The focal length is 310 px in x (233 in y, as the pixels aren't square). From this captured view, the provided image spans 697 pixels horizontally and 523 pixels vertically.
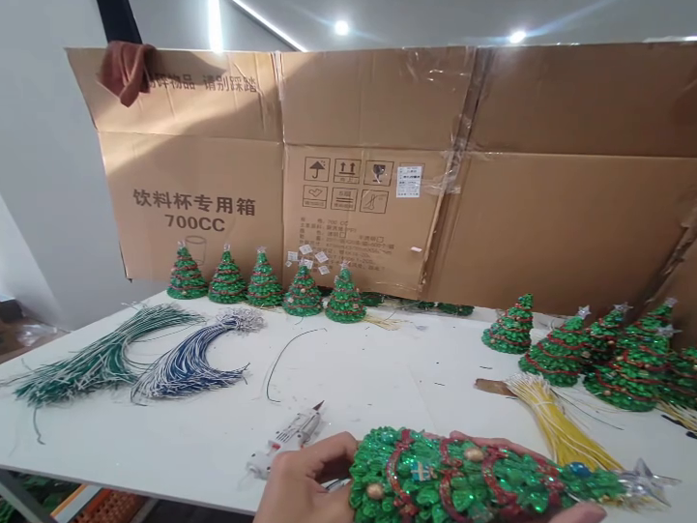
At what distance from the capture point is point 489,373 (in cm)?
55.0

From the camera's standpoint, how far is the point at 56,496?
77.1 centimetres

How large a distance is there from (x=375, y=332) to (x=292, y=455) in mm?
476

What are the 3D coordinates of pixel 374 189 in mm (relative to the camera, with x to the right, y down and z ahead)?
(58, -209, 718)

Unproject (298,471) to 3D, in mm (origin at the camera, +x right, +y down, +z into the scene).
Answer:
(-39, 216, 212)

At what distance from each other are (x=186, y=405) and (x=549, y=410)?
0.54 metres

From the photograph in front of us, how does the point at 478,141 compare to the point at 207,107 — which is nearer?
the point at 478,141

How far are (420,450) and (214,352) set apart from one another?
0.47 m

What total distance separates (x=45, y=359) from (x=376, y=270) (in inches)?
26.28

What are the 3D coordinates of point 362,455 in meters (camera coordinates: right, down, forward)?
(0.011, 0.208, 0.223)

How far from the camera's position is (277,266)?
84.7cm

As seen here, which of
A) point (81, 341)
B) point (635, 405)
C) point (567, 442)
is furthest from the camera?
point (81, 341)

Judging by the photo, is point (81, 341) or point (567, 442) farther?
point (81, 341)

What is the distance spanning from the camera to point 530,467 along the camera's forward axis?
18.2 centimetres

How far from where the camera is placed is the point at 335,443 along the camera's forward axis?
0.768ft

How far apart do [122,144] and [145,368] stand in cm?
70.5

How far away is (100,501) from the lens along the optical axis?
662 mm

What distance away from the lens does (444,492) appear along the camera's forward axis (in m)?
0.18

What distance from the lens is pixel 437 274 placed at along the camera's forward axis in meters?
0.77

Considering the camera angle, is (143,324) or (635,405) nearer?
(635,405)

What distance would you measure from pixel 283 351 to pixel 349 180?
51.3 cm

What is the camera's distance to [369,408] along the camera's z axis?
0.44m

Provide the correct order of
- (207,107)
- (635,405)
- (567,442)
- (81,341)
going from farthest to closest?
(207,107) → (81,341) → (635,405) → (567,442)
